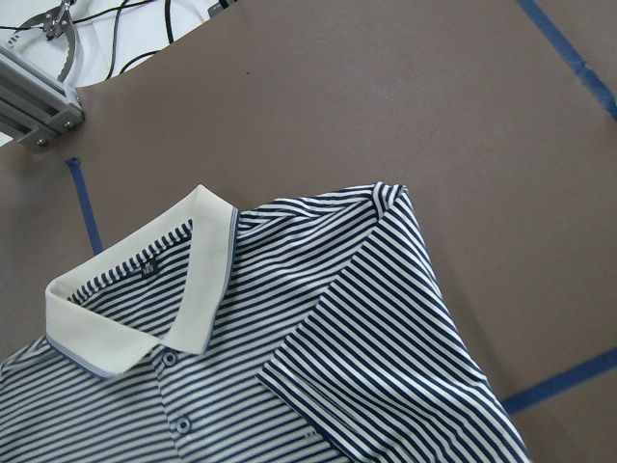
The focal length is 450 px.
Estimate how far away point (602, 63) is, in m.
0.31
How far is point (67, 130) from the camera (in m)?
0.43
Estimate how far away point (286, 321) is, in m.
0.32
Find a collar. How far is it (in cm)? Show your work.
Pixel: (94, 341)
Endpoints: (66, 355), (232, 248)
Span in the image = √((232 - 66)² + (355 - 248)²) = 197 px
Real span ≈ 15.7 cm
Depth = focal length · real span / span in the image = 450 · 15.7 / 197 = 35.9 cm
